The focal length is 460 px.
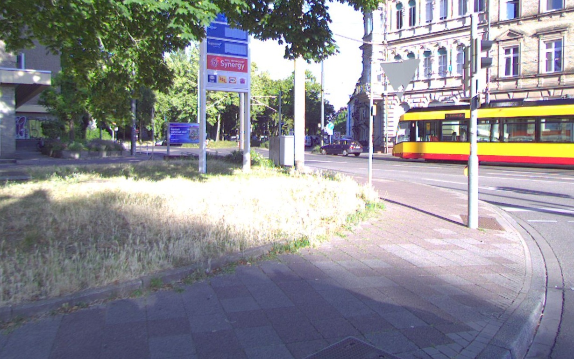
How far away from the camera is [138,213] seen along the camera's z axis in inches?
267

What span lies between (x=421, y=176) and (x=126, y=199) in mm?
12061

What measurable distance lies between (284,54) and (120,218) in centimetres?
385

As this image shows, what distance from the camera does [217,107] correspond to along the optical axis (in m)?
72.8

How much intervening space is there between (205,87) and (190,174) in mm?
2830

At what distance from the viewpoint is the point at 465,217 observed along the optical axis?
8600 millimetres

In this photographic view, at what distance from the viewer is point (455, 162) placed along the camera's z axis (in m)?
25.3

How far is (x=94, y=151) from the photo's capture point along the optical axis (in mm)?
27091

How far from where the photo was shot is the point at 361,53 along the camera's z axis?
135 ft

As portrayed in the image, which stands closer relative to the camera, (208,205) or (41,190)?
(208,205)

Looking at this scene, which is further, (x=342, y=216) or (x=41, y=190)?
(x=41, y=190)

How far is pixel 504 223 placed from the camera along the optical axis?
8221mm

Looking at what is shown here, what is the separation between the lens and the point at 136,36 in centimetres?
916

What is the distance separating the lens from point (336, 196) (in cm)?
929

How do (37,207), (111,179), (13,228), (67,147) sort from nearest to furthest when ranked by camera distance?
(13,228)
(37,207)
(111,179)
(67,147)

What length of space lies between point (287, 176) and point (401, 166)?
10954 mm

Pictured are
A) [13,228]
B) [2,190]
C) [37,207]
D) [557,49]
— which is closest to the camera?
[13,228]

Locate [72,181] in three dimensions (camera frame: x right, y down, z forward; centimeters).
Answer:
(-517, 4, 1115)

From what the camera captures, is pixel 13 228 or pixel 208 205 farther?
pixel 208 205

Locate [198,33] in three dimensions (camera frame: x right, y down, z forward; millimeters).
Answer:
(-1094, -1741, 5627)

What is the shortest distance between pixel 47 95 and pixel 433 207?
92.1 ft

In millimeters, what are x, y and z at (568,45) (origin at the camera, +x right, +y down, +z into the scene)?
(17535, -8030, 28544)

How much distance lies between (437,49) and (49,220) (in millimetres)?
34440
